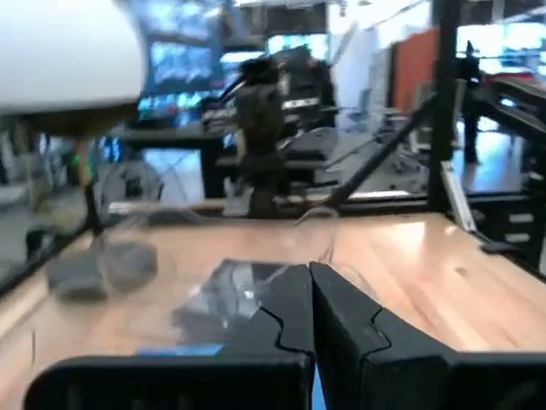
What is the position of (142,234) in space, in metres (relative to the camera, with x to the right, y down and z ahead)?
(-0.250, 0.056, 0.705)

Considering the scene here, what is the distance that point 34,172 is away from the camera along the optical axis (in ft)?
14.249

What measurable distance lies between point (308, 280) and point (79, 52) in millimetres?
438

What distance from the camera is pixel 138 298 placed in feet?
1.575

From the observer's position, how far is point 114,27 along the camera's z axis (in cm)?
44.8

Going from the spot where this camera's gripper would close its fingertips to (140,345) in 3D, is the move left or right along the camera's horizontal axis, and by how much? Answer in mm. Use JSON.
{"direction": "left", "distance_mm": 151}

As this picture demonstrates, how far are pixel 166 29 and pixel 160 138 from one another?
405 mm

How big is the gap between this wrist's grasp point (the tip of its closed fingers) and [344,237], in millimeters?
559

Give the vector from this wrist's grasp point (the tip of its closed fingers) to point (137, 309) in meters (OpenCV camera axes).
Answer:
(-0.179, 0.110, 0.347)

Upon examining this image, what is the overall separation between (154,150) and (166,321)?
0.931 metres

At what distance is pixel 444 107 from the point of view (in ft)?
2.304

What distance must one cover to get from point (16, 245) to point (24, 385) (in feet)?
10.059

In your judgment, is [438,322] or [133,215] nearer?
[438,322]

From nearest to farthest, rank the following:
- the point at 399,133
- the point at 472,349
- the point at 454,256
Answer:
the point at 472,349 < the point at 454,256 < the point at 399,133

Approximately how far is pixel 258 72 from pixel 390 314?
1.812 feet

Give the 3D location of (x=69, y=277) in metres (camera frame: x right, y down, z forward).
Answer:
(-0.270, 0.096, 0.483)

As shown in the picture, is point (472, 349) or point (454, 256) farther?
point (454, 256)

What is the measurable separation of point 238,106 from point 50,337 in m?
0.381

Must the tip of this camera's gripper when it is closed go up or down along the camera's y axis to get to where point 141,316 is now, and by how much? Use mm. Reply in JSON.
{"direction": "down", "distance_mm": 114}

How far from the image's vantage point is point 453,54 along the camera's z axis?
67.0 cm

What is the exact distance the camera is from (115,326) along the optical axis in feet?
1.391

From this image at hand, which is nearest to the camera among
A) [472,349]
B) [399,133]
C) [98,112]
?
[472,349]

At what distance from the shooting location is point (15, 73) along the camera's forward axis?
386 millimetres

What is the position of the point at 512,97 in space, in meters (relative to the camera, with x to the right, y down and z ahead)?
(0.517, -0.232, 0.794)

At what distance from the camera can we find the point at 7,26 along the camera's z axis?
385 mm

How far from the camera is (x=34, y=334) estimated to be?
41.5 centimetres

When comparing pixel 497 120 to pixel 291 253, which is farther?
pixel 497 120
